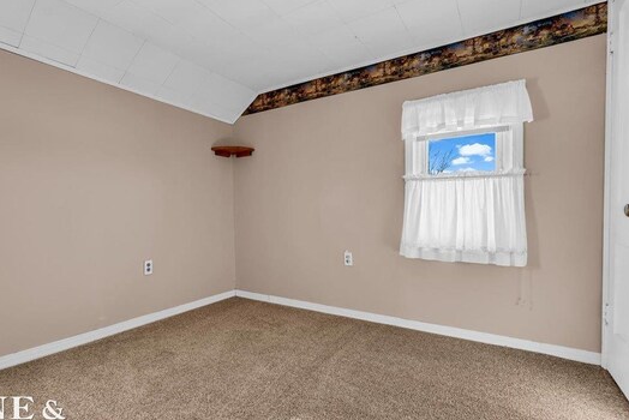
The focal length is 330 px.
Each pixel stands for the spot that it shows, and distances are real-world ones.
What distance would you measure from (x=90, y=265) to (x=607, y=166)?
12.1ft

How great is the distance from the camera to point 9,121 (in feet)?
6.76

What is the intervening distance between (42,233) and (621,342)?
146 inches

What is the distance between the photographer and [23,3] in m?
1.90

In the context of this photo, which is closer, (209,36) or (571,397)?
(571,397)

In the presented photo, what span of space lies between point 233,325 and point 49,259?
1.51 metres

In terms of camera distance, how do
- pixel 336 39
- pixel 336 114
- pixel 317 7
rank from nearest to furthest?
pixel 317 7 → pixel 336 39 → pixel 336 114

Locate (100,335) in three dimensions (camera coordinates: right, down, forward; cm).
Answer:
(-174, 101, 251)

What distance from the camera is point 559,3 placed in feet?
7.49

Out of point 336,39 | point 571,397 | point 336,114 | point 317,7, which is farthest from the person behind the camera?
point 336,114

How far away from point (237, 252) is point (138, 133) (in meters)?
1.68

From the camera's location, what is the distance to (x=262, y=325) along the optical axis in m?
2.87

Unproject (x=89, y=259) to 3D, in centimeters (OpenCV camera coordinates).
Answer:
(-180, 40, 248)

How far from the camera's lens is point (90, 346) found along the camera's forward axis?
2350mm

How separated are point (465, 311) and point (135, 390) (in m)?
2.38

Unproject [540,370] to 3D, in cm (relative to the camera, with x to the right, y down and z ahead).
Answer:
(140, 101, 218)

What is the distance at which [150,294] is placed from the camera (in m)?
2.92

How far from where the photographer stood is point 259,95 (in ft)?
11.9

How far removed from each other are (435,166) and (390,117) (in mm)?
575

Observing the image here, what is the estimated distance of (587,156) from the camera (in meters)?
2.30

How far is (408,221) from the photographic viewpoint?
278 cm

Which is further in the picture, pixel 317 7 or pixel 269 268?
pixel 269 268

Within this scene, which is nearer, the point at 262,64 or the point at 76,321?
the point at 76,321
